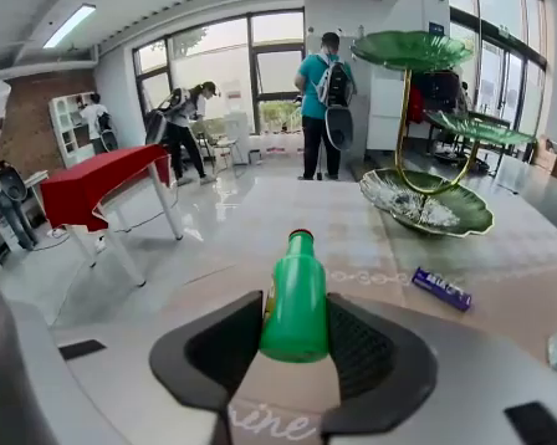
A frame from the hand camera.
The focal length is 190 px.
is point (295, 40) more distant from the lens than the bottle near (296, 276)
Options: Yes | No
Yes

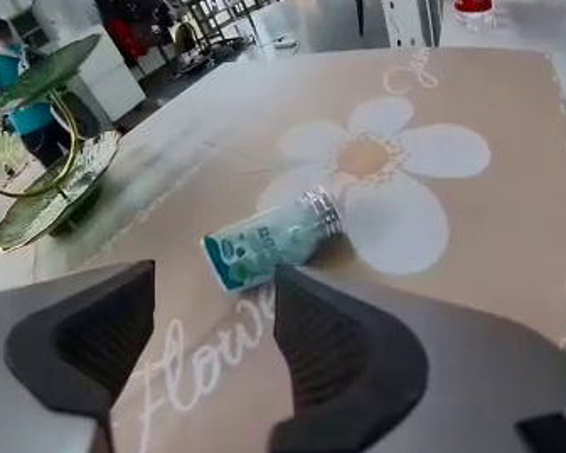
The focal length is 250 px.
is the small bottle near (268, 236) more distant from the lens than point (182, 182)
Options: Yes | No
No

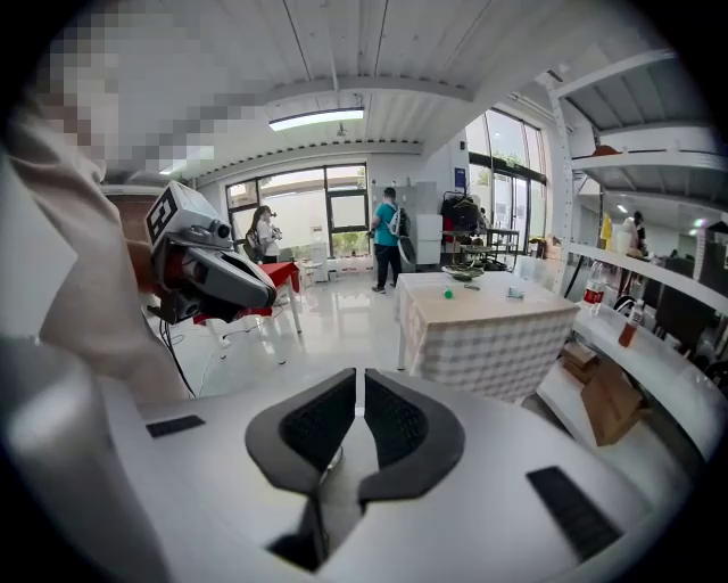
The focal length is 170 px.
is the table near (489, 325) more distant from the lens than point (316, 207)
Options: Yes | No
No

